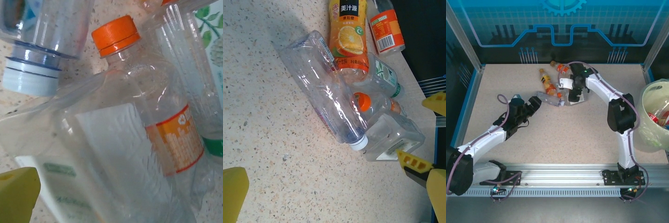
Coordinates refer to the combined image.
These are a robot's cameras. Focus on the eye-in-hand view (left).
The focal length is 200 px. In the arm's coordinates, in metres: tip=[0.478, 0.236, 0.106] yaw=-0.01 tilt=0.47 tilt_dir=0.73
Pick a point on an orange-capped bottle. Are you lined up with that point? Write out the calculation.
Orange-capped bottle: pixel (162, 93)
Going straight down, the gripper lands at: (133, 170)
Gap right in the image ≈ 0.031 m
Gap up in the image ≈ 0.033 m
Image right, in the arm's axes = (cos(yaw), sin(yaw)) = (cos(-0.01), sin(-0.01)) = (1.000, -0.010)
Image up, in the arm's axes = (-sin(yaw), cos(yaw)) = (0.010, 1.000)
Move = gap right · image right + gap up · image up = 0.031 · (1.000, -0.010) + 0.033 · (0.010, 1.000) = (0.031, 0.033) m
Goal = tip + move = (0.478, 0.236) + (0.031, 0.033) = (0.509, 0.269) m
Length of the move = √(0.031² + 0.033²) = 0.045 m
Lined up (within 0.02 m)? 0.045 ≥ 0.02, so no
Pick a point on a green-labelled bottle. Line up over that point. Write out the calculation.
Green-labelled bottle: pixel (219, 79)
Going straight down, the gripper lands at: (133, 170)
Gap right in the image ≈ 0.072 m
Gap up in the image ≈ 0.043 m
Image right, in the arm's axes = (cos(yaw), sin(yaw)) = (cos(-0.01), sin(-0.01)) = (1.000, -0.010)
Image up, in the arm's axes = (-sin(yaw), cos(yaw)) = (0.010, 1.000)
Move = gap right · image right + gap up · image up = 0.072 · (1.000, -0.010) + 0.043 · (0.010, 1.000) = (0.072, 0.042) m
Goal = tip + move = (0.478, 0.236) + (0.072, 0.042) = (0.550, 0.278) m
Length of the move = √(0.072² + 0.042²) = 0.083 m
Lined up before the move (within 0.02 m)? 0.083 ≥ 0.02, so no
